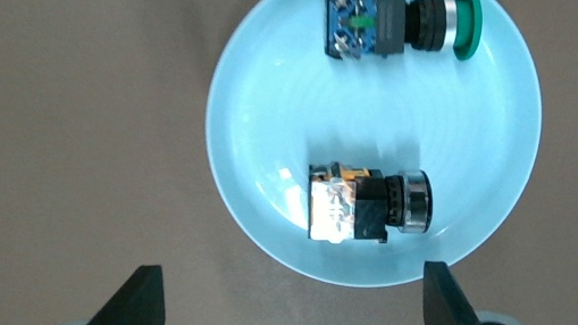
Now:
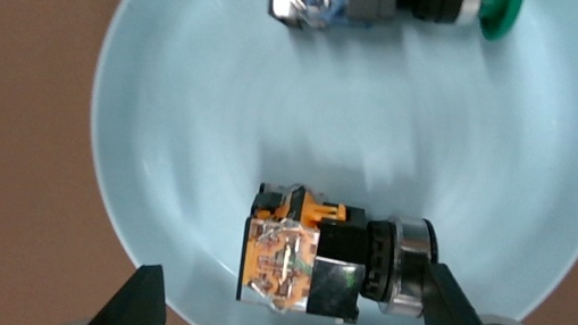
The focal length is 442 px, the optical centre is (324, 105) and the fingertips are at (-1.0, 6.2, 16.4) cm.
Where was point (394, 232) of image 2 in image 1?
[402, 182]
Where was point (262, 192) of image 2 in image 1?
[312, 169]
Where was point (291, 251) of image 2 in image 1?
[339, 198]
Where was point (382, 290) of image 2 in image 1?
[398, 219]
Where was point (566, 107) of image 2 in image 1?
[509, 100]
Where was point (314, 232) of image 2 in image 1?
[352, 184]
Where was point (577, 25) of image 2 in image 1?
[514, 50]
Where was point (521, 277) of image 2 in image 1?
[487, 209]
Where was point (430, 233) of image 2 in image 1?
[426, 179]
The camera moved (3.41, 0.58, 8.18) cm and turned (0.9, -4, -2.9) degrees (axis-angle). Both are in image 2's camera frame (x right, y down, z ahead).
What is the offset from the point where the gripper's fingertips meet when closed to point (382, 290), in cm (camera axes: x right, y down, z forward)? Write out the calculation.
In image 1: (398, 219)
Lens distortion: small
Without the rotation = (398, 219) rotated by (-0.9, 4, 2.9) degrees = (424, 233)
Parallax in y = 233 - 290 = -57 px
Pixels from centre = 233 - 105 = 128 px
Depth = (focal length × move down - pixels from centre × move ahead) / parallax = (442 × 0.58 - 128 × 8.18) / (-57) = (256.36 - 1047.04) / (-57) = -790.68 / (-57) = 13.9 cm
Right of the camera = (x - centre x) × depth / focal length = (382 - 324) × 13.9 / 442 = 1.8 cm
Down from the camera = (y - centre y) × depth / focal length = (290 - 105) × 13.9 / 442 = 5.8 cm
Offset = (right, down, depth) - fingertips = (1.8, 5.8, 13.9) - (-1.0, 6.2, 16.4) = (2.8, -0.4, -2.5) cm
Would the fingertips close on that exact spot? maybe
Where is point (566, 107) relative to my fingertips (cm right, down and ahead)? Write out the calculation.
In image 1: (509, 100)
Lens distortion: small
Without the rotation = (509, 100) rotated by (-0.9, 4, 2.9) degrees = (546, 117)
Parallax in x = 546 - 566 = -20 px
Pixels from centre = 546 - 324 = 222 px
Depth = (focal length × move right - pixels from centre × move ahead) / parallax = (442 × 3.41 - 222 × 8.18) / (-20) = (1507.22 - 1815.96) / (-20) = -308.74 / (-20) = 15.4 cm
Right of the camera = (x - centre x) × depth / focal length = (566 - 324) × 15.4 / 442 = 8.4 cm
Down from the camera = (y - centre y) × depth / focal length = (107 - 105) × 15.4 / 442 = 0.1 cm
Offset = (right, down, depth) - fingertips = (8.4, 0.1, 15.4) - (-1.0, 6.2, 16.4) = (9.4, -6.1, -1.0) cm
Would the fingertips close on that exact spot? no
